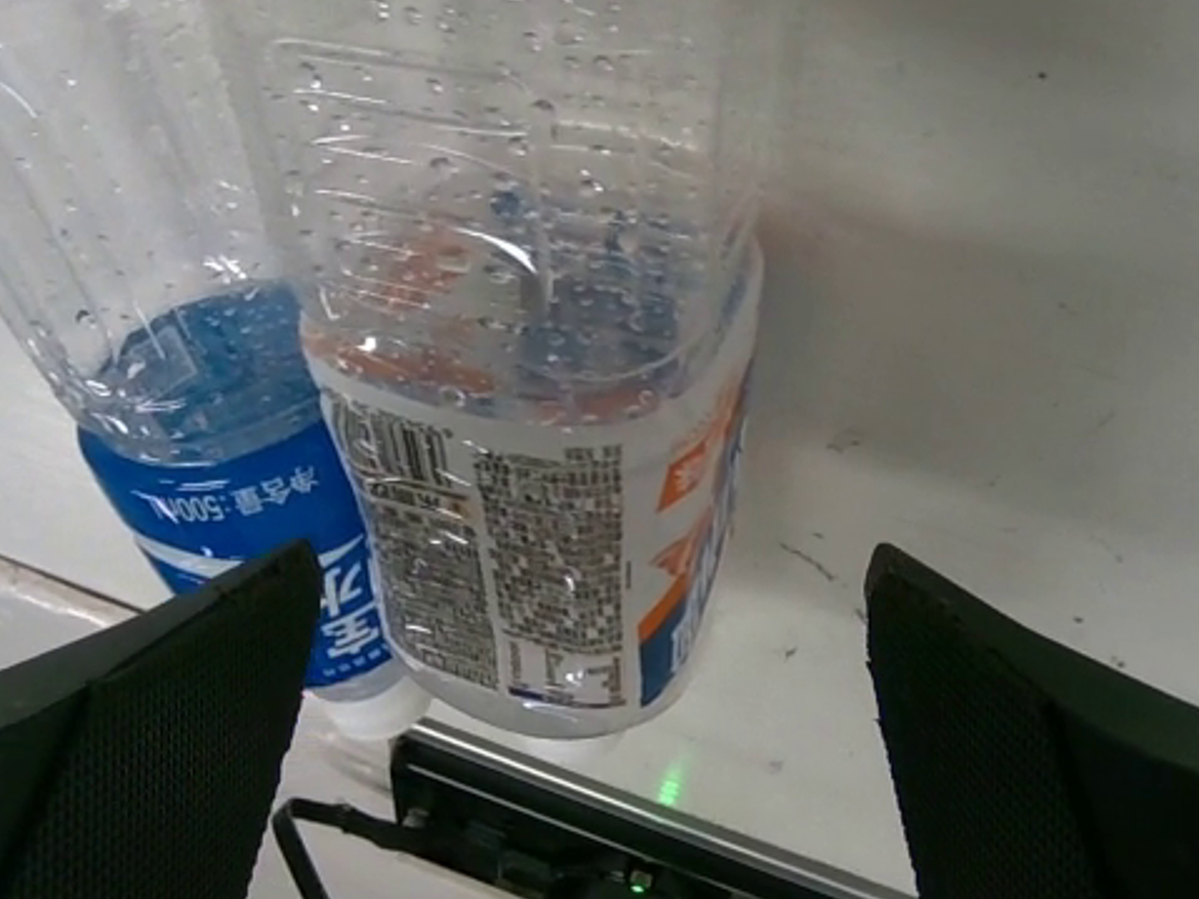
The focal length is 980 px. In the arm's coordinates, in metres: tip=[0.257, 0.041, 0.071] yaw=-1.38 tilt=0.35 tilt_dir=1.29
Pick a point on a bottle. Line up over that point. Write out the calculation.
Bottle: pixel (198, 431)
Spot straight below the gripper: (590, 562)
Error right in the image: about -0.082 m
Error up in the image: about -0.006 m (as if seen from straight overhead; perspective puts the point's pixel above the landing spot)
Image right, in the arm's axes = (cos(yaw), sin(yaw)) = (cos(-1.38), sin(-1.38)) = (0.190, -0.982)
Image up, in the arm's axes = (-sin(yaw), cos(yaw)) = (0.982, 0.190)
Move = error right * image right + error up * image up = -0.082 * (0.190, -0.982) + (-0.006) * (0.982, 0.190) = (-0.021, 0.079) m
New position = tip + move = (0.257, 0.041) + (-0.021, 0.079) = (0.236, 0.120) m
Length of the move = sqrt((-0.021)^2 + 0.079^2) = 0.082 m
Lined up before moving (within 0.02 m)? 0.082 >= 0.02, so no
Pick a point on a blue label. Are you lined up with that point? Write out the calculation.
Blue label: pixel (206, 519)
Spot straight below the gripper: (590, 562)
Error right in the image: about -0.077 m
Error up in the image: about -0.018 m (as if seen from straight overhead; perspective puts the point's pixel above the landing spot)
Image right, in the arm's axes = (cos(yaw), sin(yaw)) = (cos(-1.38), sin(-1.38)) = (0.190, -0.982)
Image up, in the arm's axes = (-sin(yaw), cos(yaw)) = (0.982, 0.190)
Move = error right * image right + error up * image up = -0.077 * (0.190, -0.982) + (-0.018) * (0.982, 0.190) = (-0.032, 0.072) m
New position = tip + move = (0.257, 0.041) + (-0.032, 0.072) = (0.225, 0.113) m
Length of the move = sqrt((-0.032)^2 + 0.072^2) = 0.079 m
Lined up (within 0.02 m)? 0.079 >= 0.02, so no
